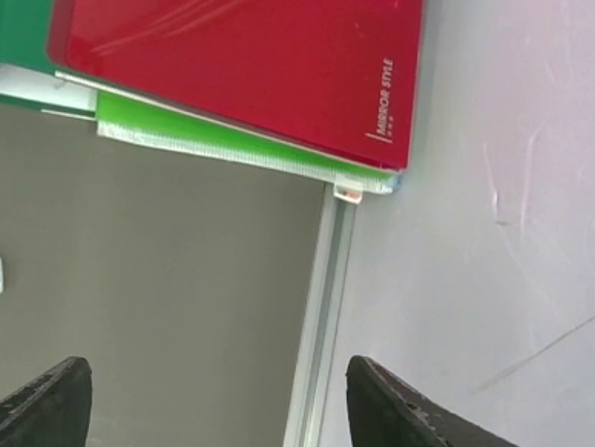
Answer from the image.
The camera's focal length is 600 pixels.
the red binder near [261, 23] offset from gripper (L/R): 2 cm right
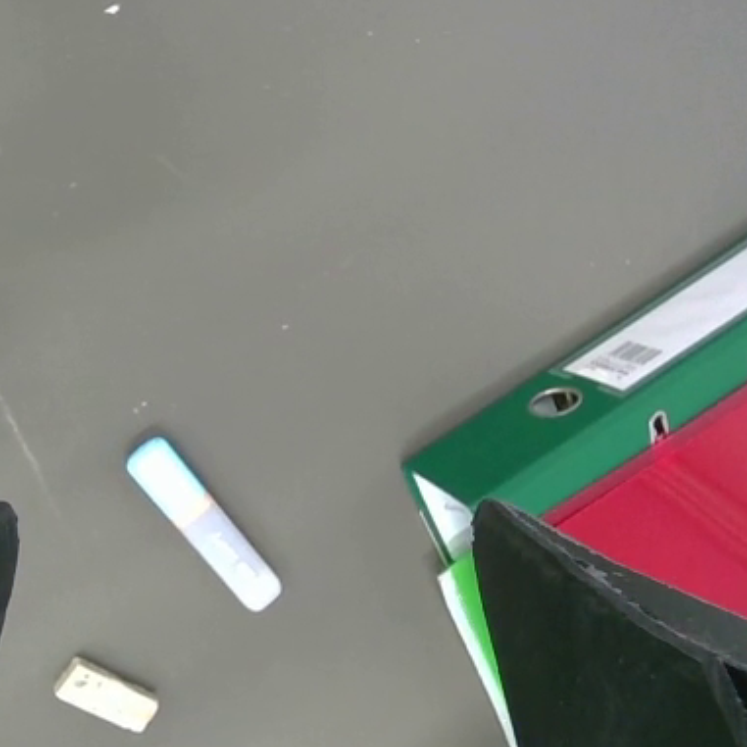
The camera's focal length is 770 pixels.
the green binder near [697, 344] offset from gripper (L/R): 25 cm right
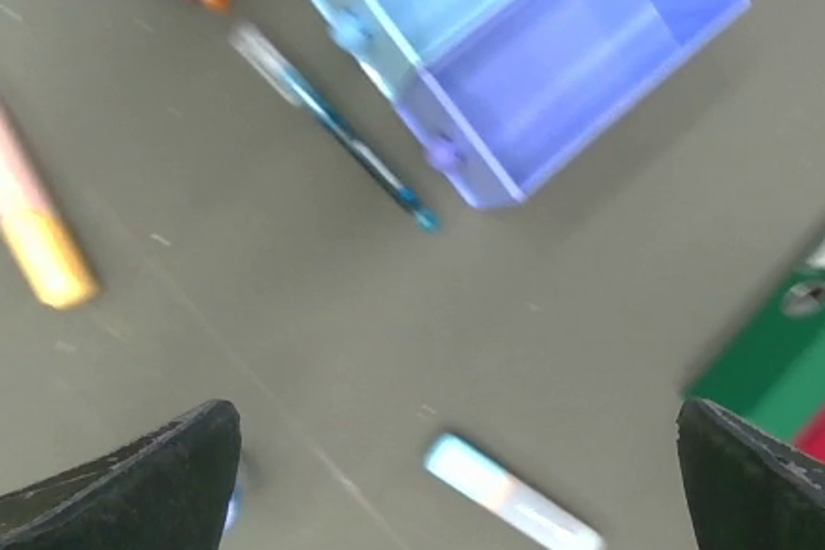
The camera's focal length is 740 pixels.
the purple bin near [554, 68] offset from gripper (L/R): 5 cm right
